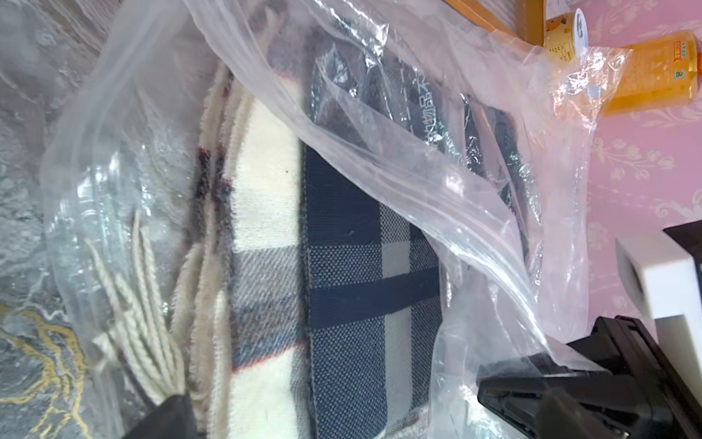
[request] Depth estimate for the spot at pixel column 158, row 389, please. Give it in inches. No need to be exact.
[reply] 7 inches.
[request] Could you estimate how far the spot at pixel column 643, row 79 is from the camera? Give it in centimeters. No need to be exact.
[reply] 50 centimeters.
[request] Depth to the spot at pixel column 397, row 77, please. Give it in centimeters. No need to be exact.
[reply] 26 centimeters.
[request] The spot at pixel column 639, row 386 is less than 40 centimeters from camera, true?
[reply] Yes.
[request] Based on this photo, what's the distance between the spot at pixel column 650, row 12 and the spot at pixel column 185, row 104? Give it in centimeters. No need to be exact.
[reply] 85 centimeters.
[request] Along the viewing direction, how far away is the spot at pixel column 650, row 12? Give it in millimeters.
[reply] 637 millimeters.
